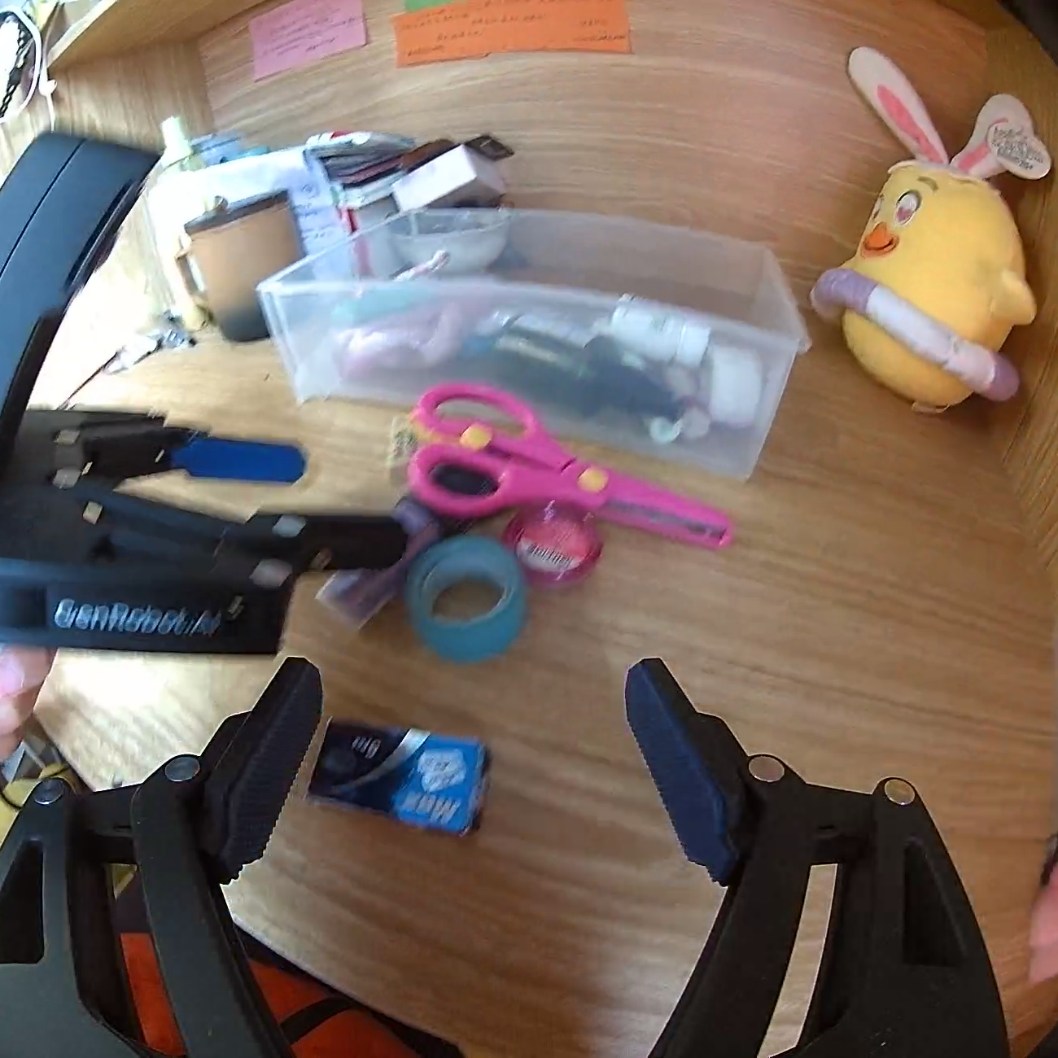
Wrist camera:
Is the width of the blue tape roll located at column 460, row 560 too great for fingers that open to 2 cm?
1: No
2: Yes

2

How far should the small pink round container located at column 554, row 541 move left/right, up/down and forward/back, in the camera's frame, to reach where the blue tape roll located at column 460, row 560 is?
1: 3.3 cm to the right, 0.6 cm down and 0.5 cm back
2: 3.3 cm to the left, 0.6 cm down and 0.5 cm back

2

